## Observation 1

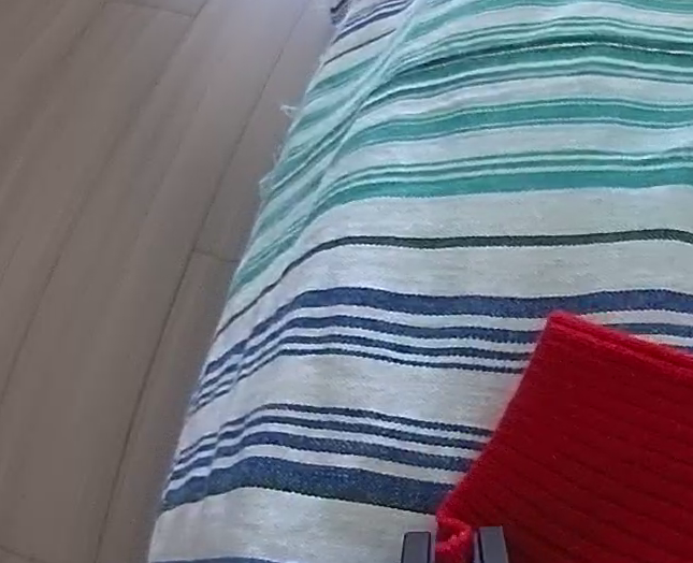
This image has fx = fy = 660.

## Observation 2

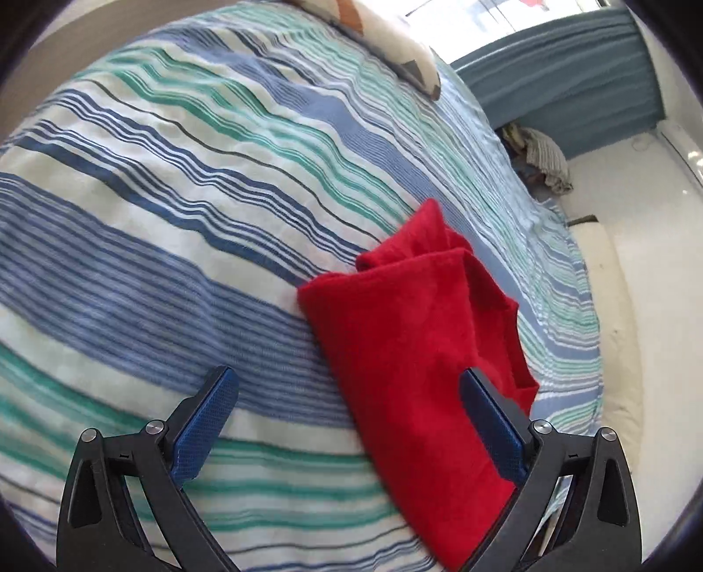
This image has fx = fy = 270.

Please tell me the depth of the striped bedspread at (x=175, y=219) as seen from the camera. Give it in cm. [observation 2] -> Roughly 10.7 cm
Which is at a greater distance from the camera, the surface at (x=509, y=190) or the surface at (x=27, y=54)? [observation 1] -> The surface at (x=27, y=54)
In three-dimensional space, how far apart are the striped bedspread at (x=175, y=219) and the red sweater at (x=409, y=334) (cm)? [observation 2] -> Roughly 14.6 cm
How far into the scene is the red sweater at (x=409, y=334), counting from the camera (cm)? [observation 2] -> Roughly 16.3 cm
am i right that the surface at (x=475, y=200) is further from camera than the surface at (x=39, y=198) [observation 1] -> Nope
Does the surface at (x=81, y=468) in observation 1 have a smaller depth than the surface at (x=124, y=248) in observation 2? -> Nope
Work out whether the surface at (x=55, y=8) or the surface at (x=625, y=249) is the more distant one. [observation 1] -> The surface at (x=55, y=8)
